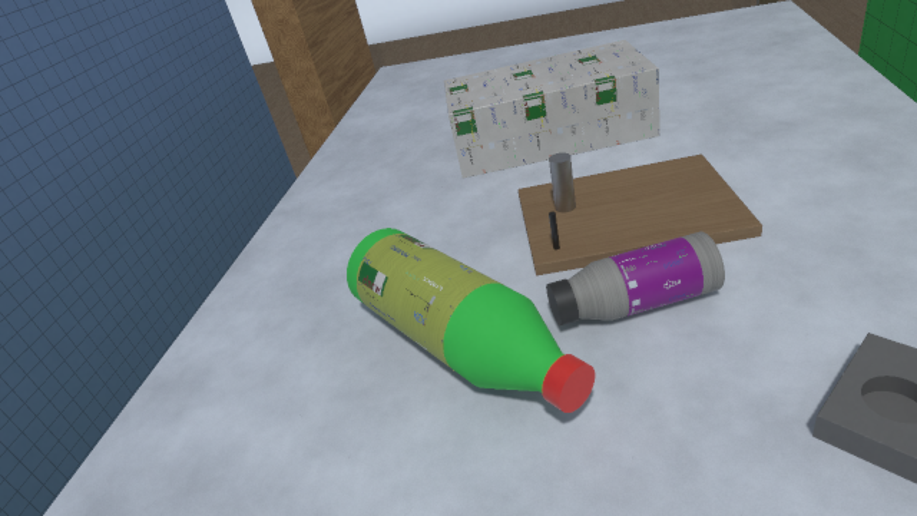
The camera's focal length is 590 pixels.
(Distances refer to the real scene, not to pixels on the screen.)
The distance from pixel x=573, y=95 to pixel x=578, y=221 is 0.159 meters.
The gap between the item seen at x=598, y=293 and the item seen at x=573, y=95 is 0.224 meters.
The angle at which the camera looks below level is 34 deg.
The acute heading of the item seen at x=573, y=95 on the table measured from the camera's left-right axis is 4 deg.
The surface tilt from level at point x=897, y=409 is 0 deg.
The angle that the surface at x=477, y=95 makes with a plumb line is 90 deg.
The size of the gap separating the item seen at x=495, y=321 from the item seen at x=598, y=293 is 0.016 meters.
